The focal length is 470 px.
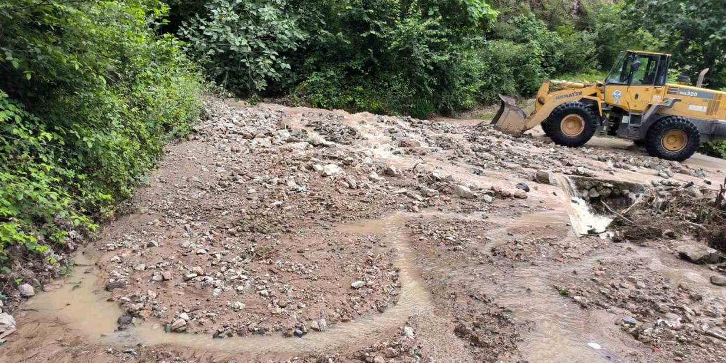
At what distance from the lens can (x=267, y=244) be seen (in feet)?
16.6

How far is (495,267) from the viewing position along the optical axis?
499 cm

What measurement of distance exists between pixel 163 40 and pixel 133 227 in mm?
3800

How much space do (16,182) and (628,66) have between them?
36.1ft

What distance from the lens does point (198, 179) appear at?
21.1 ft

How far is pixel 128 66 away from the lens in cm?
615

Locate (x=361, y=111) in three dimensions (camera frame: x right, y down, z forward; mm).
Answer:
(-45, -2043, 13542)

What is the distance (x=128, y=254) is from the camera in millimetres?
4617

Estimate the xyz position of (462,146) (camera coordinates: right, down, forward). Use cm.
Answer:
(199, -70, 934)

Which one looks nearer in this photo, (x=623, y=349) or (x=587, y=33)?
(x=623, y=349)

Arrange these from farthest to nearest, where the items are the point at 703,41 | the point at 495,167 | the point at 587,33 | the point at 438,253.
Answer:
the point at 587,33 → the point at 703,41 → the point at 495,167 → the point at 438,253

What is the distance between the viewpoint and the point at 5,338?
11.0ft

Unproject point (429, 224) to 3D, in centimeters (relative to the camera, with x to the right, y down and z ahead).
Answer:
(84, 55, 590)

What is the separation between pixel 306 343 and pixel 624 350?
98.9 inches

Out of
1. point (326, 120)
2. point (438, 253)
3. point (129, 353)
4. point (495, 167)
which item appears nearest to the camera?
point (129, 353)

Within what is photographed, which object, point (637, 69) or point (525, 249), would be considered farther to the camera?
point (637, 69)

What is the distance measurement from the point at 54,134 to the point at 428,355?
389 centimetres

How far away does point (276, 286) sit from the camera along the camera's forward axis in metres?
4.29

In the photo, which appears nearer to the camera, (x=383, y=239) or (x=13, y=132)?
(x=13, y=132)

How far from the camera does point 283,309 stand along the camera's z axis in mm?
3978

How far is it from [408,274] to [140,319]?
2.50 meters

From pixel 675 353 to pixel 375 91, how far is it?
11197 mm

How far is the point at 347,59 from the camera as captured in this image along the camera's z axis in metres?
13.9
